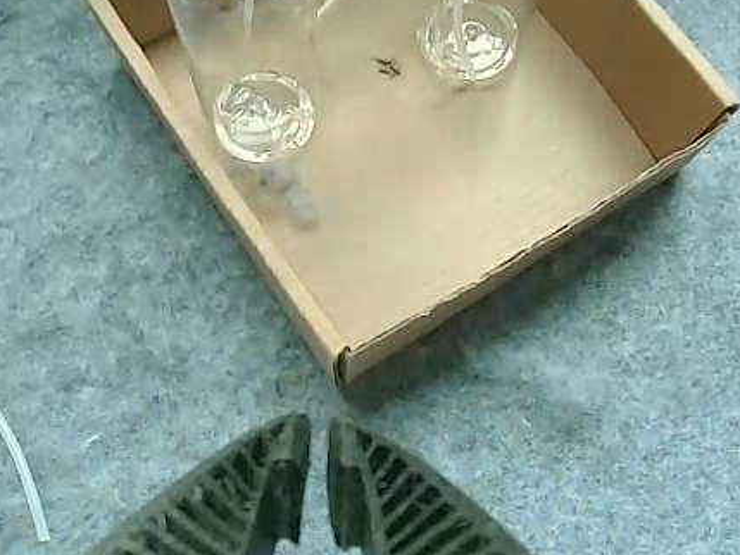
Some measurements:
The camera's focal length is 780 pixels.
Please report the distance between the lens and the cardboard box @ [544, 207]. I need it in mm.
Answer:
273 millimeters
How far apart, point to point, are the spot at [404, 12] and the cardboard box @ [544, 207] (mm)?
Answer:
93 millimeters
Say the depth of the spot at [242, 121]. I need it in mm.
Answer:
256 millimeters
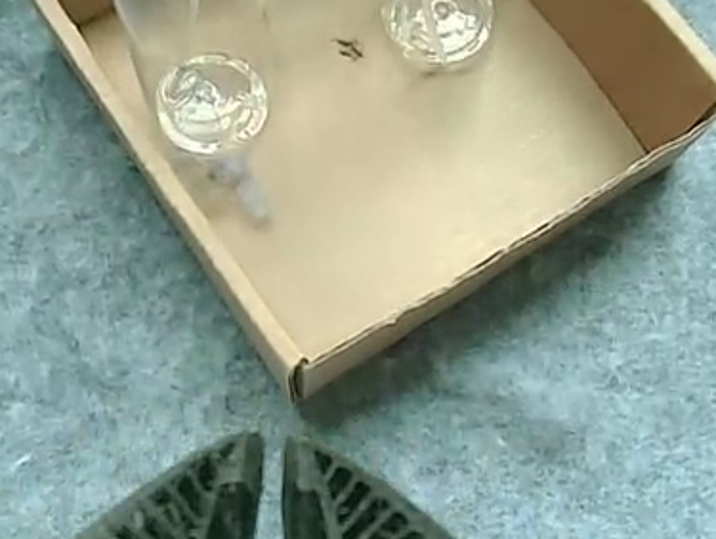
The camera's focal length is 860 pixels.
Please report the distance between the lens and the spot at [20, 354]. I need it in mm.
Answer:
253 millimeters
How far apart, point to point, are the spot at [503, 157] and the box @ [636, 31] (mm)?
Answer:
53 millimeters
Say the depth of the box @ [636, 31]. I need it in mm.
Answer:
265 millimeters
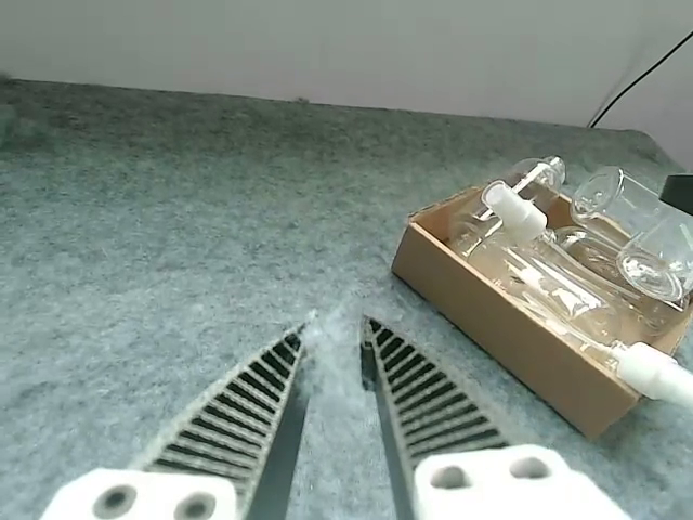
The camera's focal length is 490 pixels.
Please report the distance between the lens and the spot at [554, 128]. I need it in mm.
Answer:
609 millimeters
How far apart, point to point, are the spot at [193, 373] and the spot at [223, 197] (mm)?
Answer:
142 millimeters
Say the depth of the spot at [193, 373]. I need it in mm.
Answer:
231 millimeters
